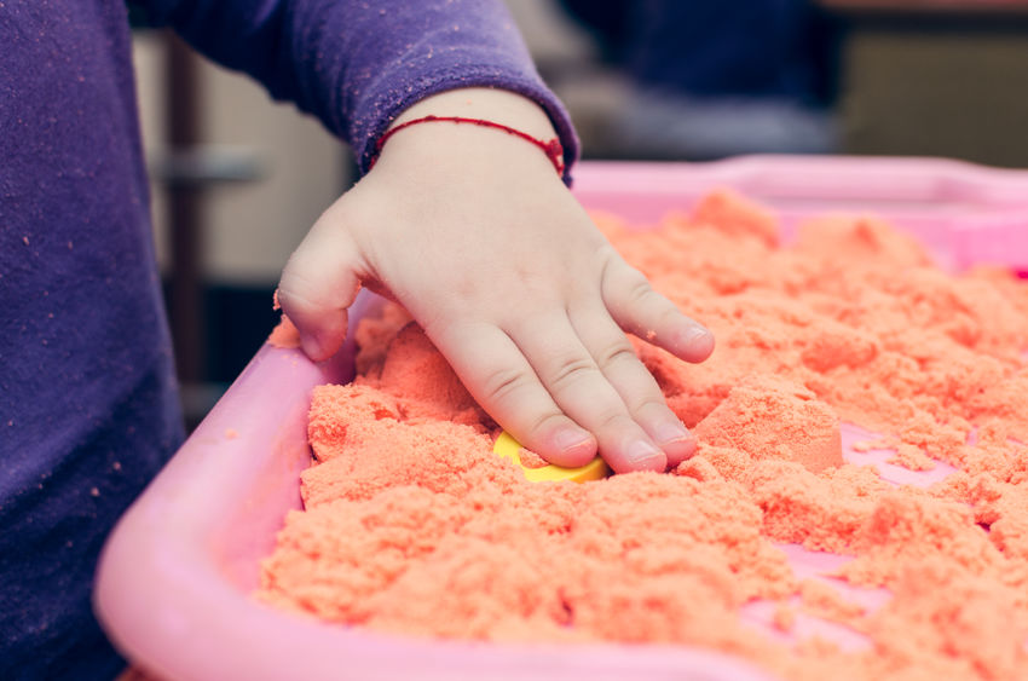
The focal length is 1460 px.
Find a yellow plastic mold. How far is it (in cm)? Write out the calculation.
Pixel: (549, 469)
Endpoints: (492, 450), (605, 477)
Span in pixels = sqrt((605 - 492)^2 + (477 - 450)^2) = 116 px
Actual span ≈ 2.8 cm
Depth = focal length * actual span / span in pixels = 1460 * 2.8 / 116 = 35.2 cm
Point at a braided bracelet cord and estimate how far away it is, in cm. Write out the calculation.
Pixel: (486, 123)
Endpoints: (387, 131), (561, 148)
Span in pixels = sqrt((561 - 387)^2 + (148 - 131)^2) = 175 px
Actual span ≈ 4.9 cm
Depth = focal length * actual span / span in pixels = 1460 * 4.9 / 175 = 40.9 cm
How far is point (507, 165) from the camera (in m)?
0.392
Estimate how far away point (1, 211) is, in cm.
40.3
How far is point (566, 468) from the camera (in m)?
0.357
